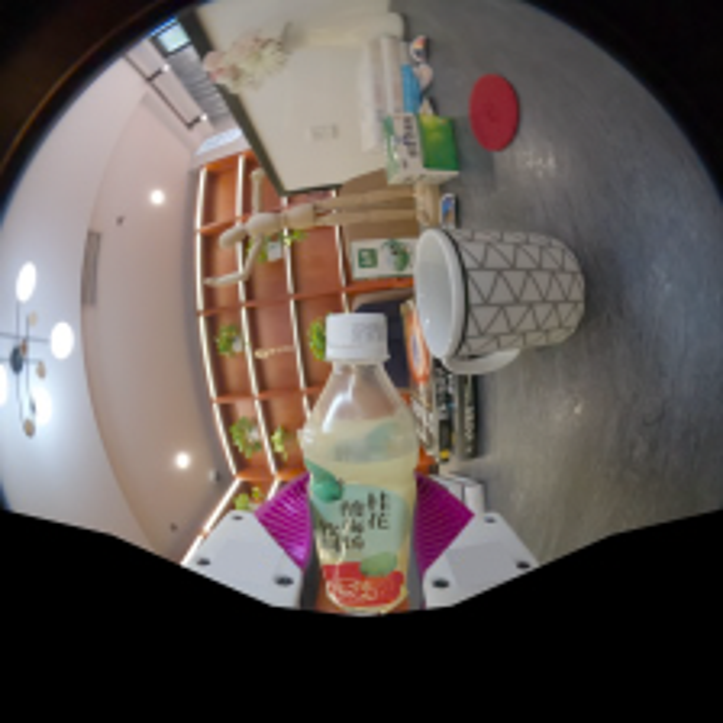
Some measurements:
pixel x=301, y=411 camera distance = 8.1 ft
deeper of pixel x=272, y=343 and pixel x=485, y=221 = pixel x=272, y=343
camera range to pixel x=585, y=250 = 0.4 ft
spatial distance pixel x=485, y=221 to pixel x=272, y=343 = 7.6 ft
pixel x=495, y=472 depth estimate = 0.9 ft
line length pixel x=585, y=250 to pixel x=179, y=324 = 8.5 ft
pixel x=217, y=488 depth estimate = 7.4 ft
